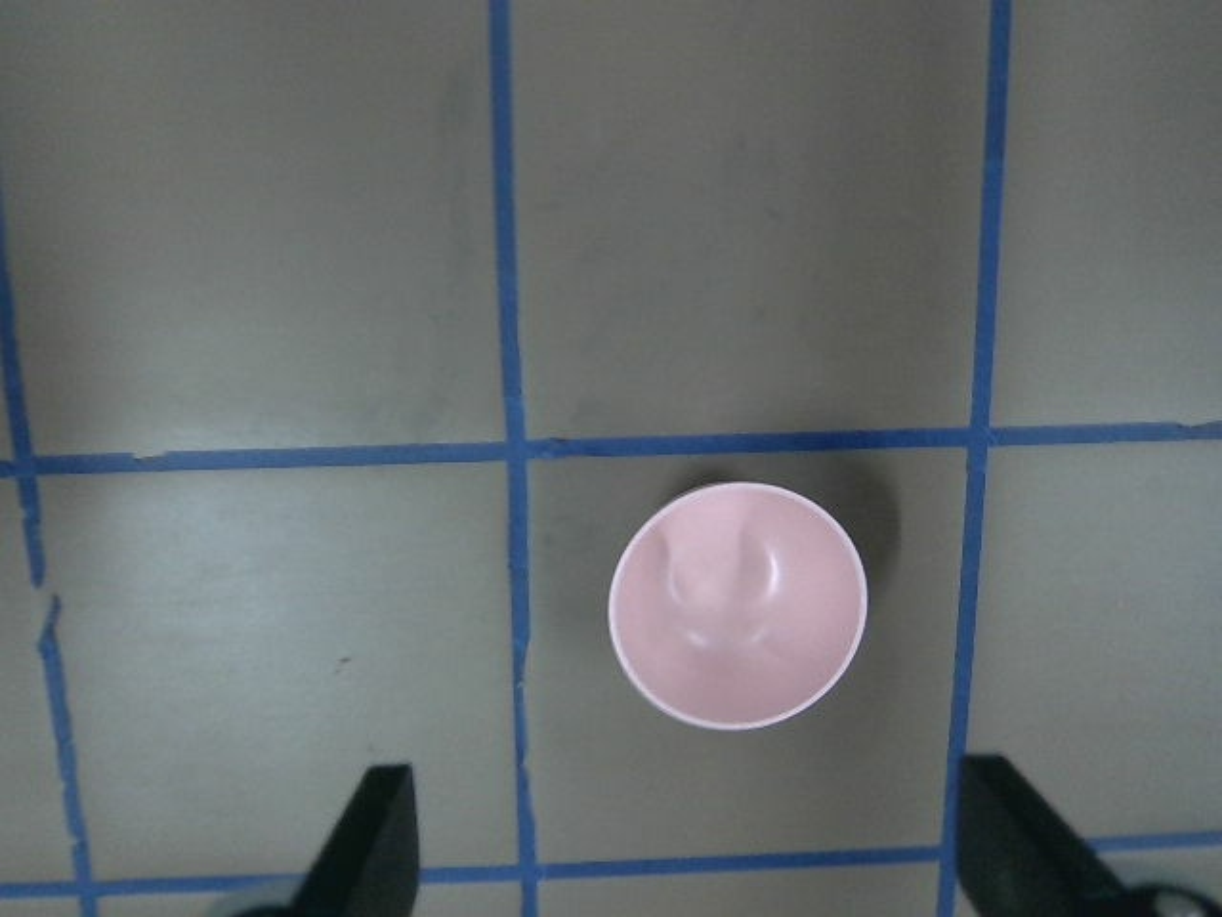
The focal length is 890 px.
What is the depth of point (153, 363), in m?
0.428
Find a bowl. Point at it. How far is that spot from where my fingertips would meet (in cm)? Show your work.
Where the fingertips would meet: at (680, 780), depth ≈ 16.0 cm
Bowl: at (736, 610), depth ≈ 46.1 cm
Forward = object depth − fingertip depth = 46.1 − 16.0 = 30.1 cm
Right of the fingertips ≈ 5.2 cm
Down from the fingertips ≈ 2.0 cm
Total distance = √(forward² + right² + down²) = √(30.1² + 5.2² + 2.0²) = 30.6 cm
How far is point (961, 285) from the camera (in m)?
0.434
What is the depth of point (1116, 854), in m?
0.499
